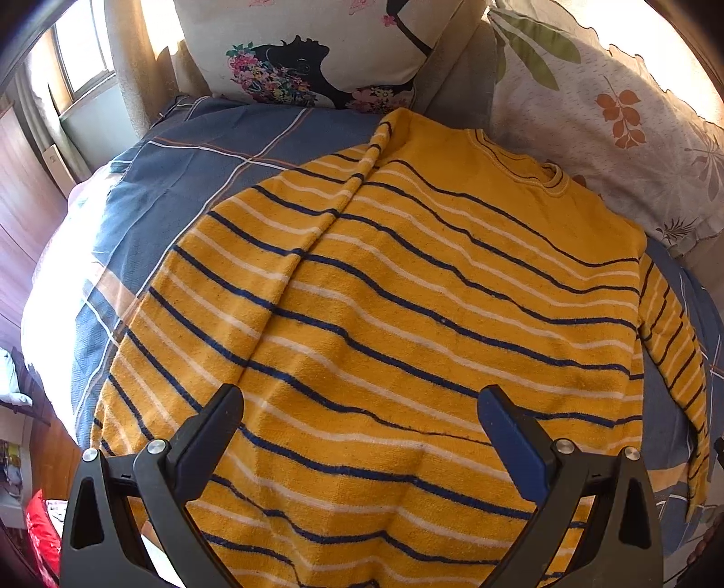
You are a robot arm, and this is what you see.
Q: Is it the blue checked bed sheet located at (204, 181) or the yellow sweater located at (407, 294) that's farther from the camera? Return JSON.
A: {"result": "blue checked bed sheet"}
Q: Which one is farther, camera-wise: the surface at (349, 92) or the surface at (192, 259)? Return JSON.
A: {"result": "surface at (349, 92)"}
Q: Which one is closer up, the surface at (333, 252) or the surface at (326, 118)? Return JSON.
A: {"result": "surface at (333, 252)"}
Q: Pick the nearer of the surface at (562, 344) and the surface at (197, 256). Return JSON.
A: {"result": "surface at (562, 344)"}
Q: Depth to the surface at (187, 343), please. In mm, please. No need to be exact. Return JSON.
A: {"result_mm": 175}
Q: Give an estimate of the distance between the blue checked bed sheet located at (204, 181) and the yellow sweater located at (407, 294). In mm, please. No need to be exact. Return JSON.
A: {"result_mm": 257}
